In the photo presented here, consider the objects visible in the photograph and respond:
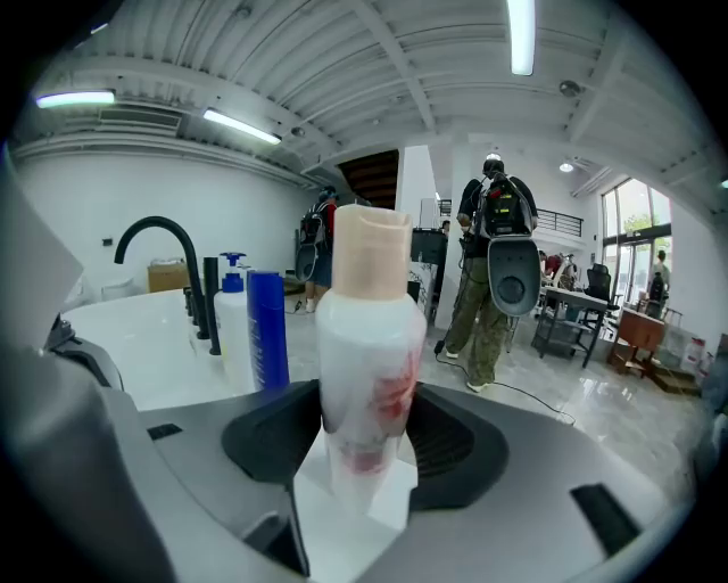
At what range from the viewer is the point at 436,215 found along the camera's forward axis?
3279 millimetres

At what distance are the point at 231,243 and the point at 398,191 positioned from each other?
3.136m

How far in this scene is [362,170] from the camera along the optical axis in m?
2.931

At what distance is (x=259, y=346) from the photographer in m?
0.142

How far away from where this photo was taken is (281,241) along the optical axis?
11.866 feet

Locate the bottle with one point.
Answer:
(366, 342)

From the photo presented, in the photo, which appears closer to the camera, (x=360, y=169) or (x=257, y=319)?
(x=257, y=319)

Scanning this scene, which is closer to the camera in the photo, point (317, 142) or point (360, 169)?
point (317, 142)

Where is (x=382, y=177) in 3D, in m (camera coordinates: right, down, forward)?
(0.351, -2.284, 2.973)

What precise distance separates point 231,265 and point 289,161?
399.8 centimetres

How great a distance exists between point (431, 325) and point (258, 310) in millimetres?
2355

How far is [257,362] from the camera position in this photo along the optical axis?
146 millimetres

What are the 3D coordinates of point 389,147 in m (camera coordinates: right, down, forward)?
(0.380, -2.243, 2.148)

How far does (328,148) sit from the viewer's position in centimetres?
238.5

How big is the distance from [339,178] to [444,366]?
12.901 ft

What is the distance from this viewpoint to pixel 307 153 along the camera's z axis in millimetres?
2596

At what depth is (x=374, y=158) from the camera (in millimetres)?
2581

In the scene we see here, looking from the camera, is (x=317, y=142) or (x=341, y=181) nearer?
(x=317, y=142)
